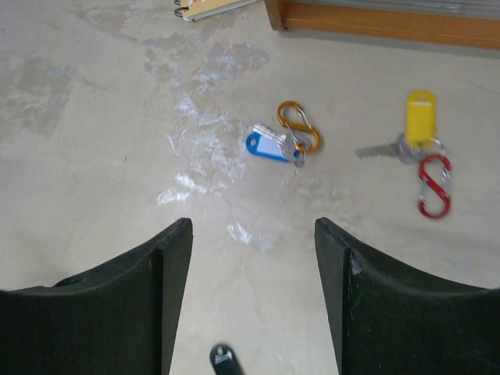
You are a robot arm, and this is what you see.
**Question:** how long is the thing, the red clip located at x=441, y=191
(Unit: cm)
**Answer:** ~5.1 centimeters.

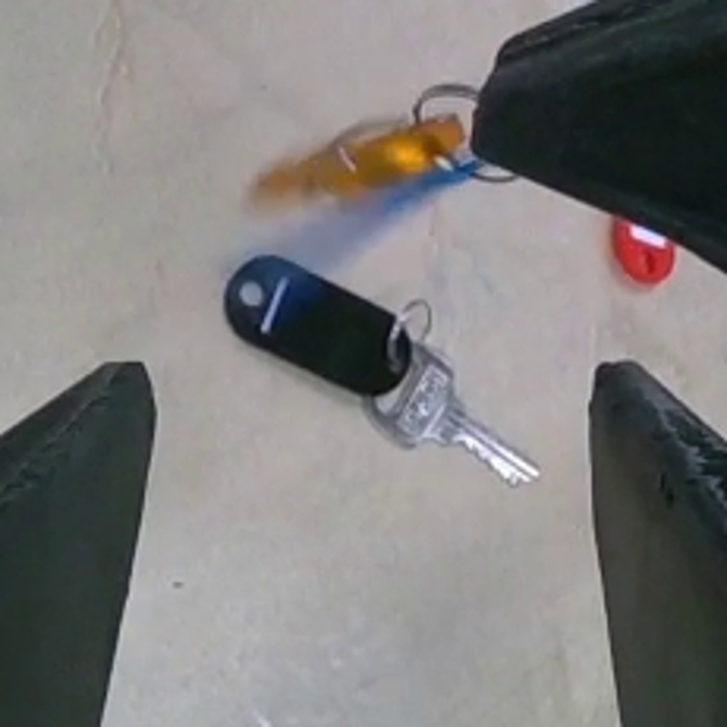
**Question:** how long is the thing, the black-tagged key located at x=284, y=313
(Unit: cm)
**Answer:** ~4.8 centimeters.

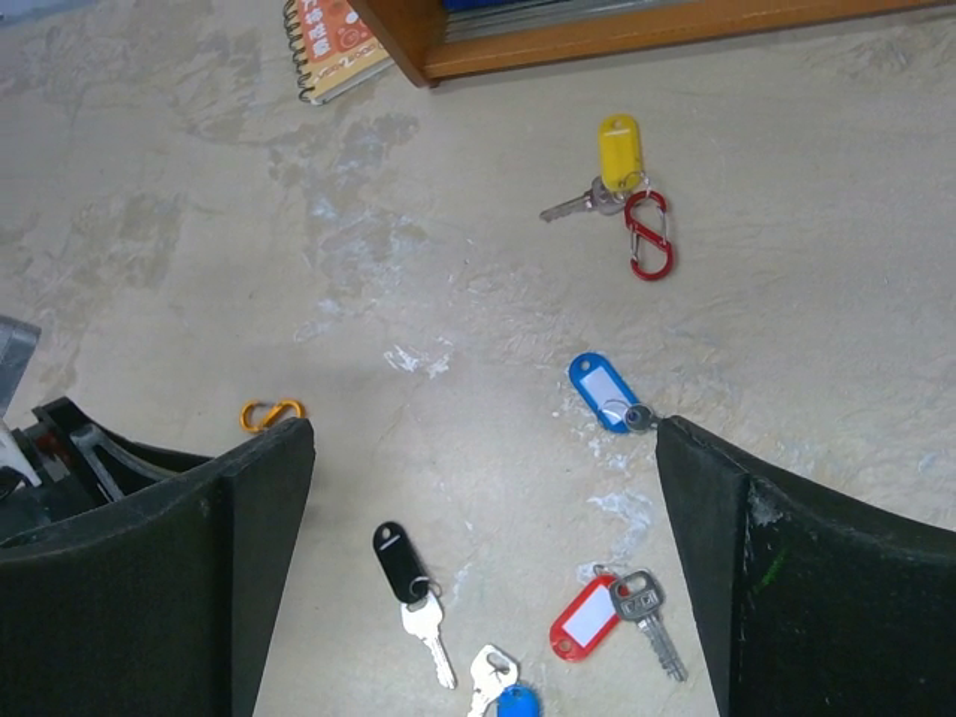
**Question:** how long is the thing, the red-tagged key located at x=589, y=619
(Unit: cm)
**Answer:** ~4.1 centimeters.

